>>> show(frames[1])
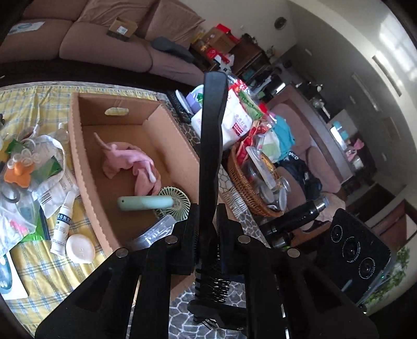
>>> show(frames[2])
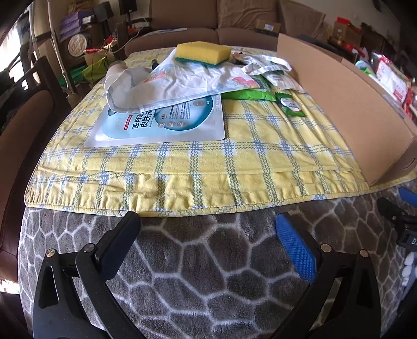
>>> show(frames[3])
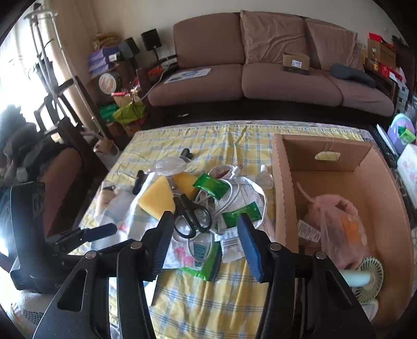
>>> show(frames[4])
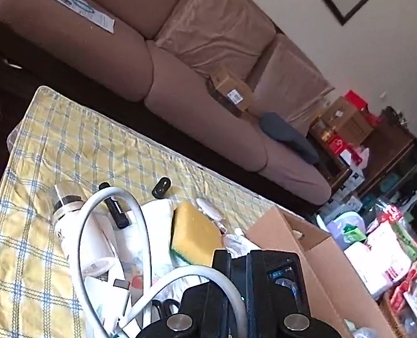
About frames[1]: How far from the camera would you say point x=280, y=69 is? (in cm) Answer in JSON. {"result_cm": 249.8}
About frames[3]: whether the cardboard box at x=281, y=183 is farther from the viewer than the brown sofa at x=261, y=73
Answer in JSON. {"result": false}
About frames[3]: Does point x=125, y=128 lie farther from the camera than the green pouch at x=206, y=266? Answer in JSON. {"result": true}
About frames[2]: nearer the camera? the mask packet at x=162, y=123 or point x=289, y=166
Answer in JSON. {"result": "point x=289, y=166"}
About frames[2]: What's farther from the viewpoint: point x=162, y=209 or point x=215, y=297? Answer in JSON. {"result": "point x=162, y=209"}
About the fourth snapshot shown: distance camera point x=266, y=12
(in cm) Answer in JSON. {"result_cm": 179.4}
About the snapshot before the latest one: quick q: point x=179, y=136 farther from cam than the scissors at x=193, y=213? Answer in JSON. {"result": true}
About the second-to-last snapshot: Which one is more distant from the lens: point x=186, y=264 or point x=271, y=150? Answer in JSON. {"result": "point x=271, y=150"}
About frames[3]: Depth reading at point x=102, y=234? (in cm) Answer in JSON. {"result_cm": 18.5}
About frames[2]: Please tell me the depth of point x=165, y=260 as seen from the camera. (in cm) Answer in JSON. {"result_cm": 9.1}
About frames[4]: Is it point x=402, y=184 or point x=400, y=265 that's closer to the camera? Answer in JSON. {"result": "point x=400, y=265"}
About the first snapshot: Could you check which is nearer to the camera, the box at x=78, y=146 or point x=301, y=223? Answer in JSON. {"result": "box at x=78, y=146"}
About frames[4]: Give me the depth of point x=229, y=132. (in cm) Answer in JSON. {"result_cm": 126.1}
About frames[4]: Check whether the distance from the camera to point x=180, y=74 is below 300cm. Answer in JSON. {"result": true}
